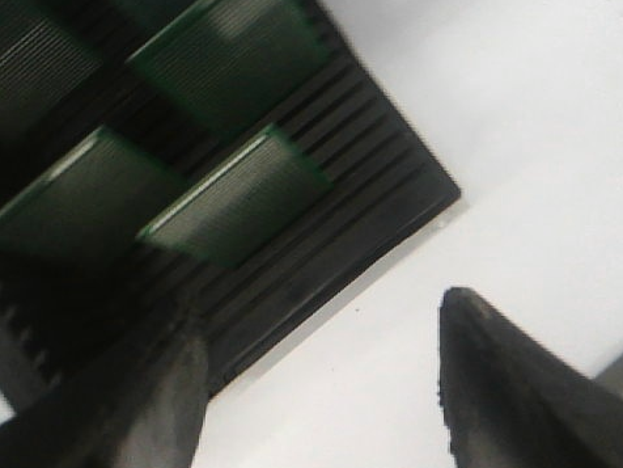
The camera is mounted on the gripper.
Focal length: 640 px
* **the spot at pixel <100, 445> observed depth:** 8 cm
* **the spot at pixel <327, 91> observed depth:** 29 cm
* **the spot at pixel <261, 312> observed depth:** 29 cm
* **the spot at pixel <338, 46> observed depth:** 29 cm
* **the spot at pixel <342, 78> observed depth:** 29 cm
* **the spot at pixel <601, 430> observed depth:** 7 cm
